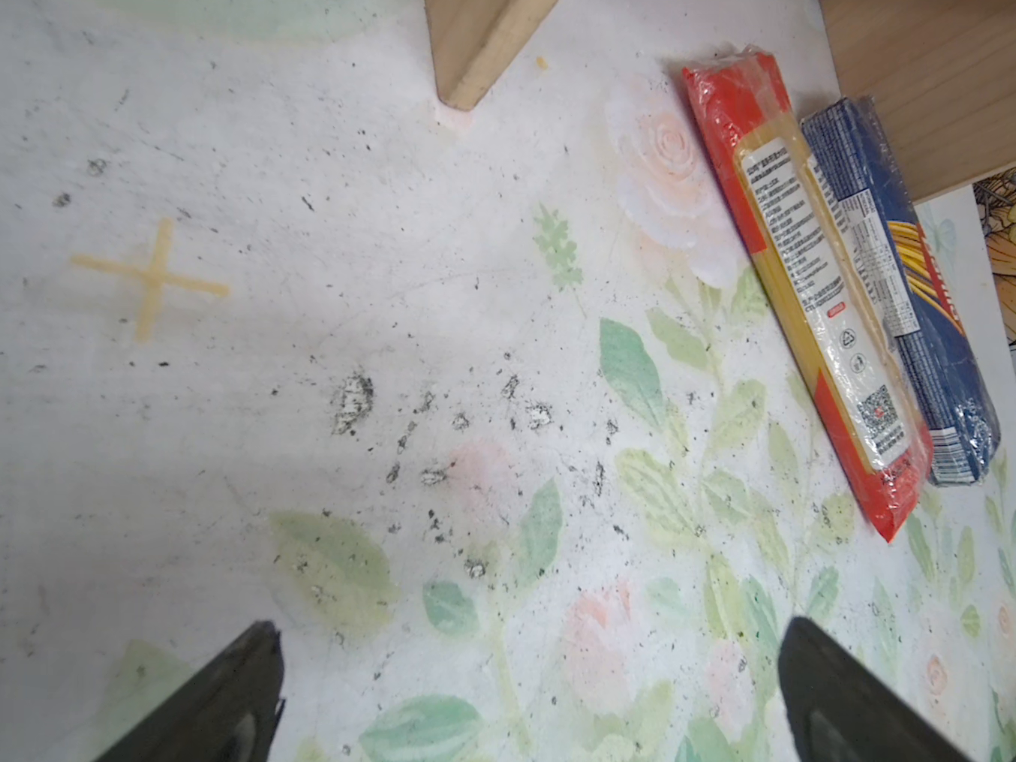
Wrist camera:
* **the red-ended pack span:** 27.5 cm
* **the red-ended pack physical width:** 5.6 cm
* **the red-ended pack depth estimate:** 27.8 cm
